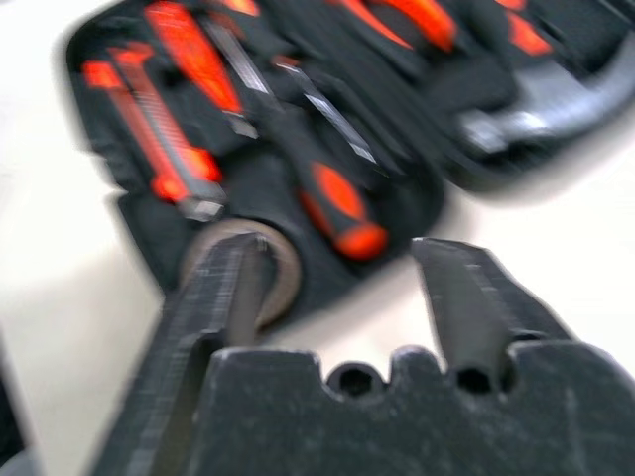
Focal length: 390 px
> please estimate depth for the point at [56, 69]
10.7 inches
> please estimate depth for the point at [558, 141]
7.1 inches
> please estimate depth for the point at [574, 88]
7.6 inches
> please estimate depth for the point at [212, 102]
8.5 inches
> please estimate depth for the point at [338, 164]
7.7 inches
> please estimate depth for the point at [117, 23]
9.9 inches
